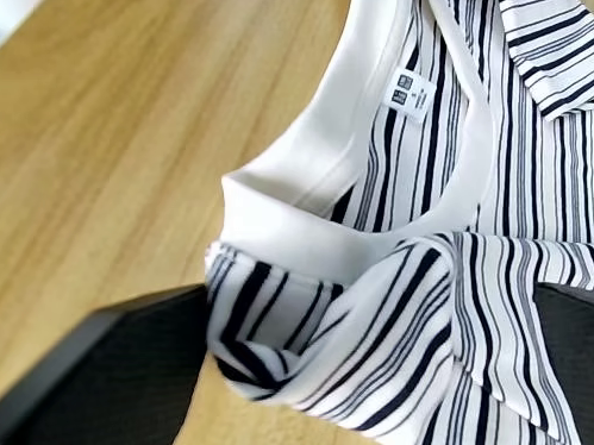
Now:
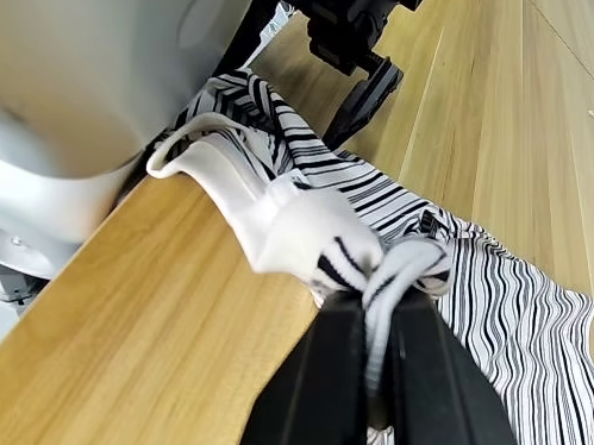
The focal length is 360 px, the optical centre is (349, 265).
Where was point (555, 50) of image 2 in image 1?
out of view
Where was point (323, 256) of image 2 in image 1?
moved
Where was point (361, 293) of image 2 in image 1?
moved
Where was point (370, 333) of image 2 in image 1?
moved
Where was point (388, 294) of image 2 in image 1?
moved
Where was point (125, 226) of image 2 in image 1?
out of view
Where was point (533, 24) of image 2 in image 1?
out of view
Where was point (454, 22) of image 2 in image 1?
out of view
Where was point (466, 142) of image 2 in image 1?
out of view
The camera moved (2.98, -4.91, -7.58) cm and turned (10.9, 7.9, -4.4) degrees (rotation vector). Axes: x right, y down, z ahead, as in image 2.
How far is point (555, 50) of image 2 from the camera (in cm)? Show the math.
Same point in image 1: out of view, so can't triangulate
Estimated depth ≈ 64.7 cm
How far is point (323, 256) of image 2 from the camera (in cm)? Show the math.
Same point in image 1: it moved, so can't triangulate
Estimated depth ≈ 9.3 cm
